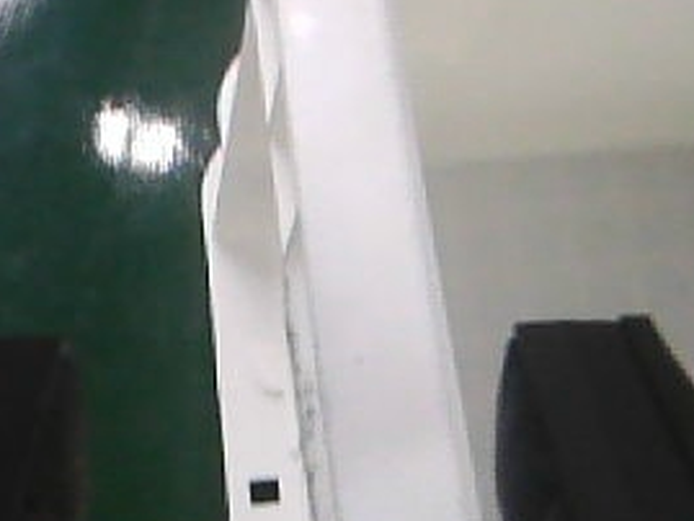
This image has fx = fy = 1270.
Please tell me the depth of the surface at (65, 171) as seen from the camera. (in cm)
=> roughly 38.4 centimetres
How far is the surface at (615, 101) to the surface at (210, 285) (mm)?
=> roughly 128 millimetres
